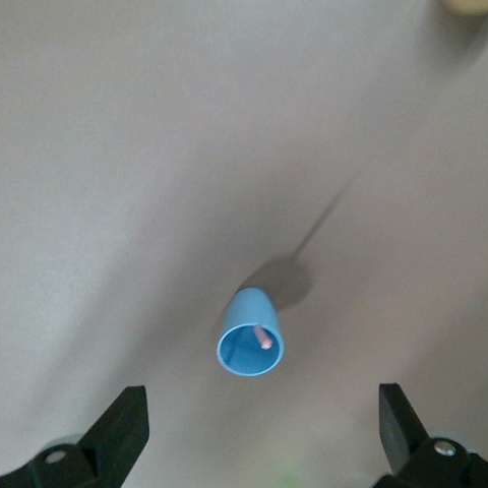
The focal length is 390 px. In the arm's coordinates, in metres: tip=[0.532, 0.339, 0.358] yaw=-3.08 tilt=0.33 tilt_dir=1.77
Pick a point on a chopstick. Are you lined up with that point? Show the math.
Chopstick: pixel (262, 336)
Spot straight below the gripper: (263, 172)
Offset right in the image ≈ -0.009 m
Offset up in the image ≈ -0.191 m
Image right, in the arm's axes = (cos(yaw), sin(yaw)) = (cos(-3.08), sin(-3.08)) = (-0.998, -0.062)
Image up, in the arm's axes = (-sin(yaw), cos(yaw)) = (0.062, -0.998)
Move = offset right × image right + offset up × image up = -0.009 × (-0.998, -0.062) + (-0.191) × (0.062, -0.998) = (-0.003, 0.191) m
Target = tip + move = (0.532, 0.339) + (-0.003, 0.191) = (0.529, 0.530) m
Distance to move = √((-0.003)² + 0.191²) = 0.191 m
Lined up (within 0.02 m)? 0.191 ≥ 0.02, so no
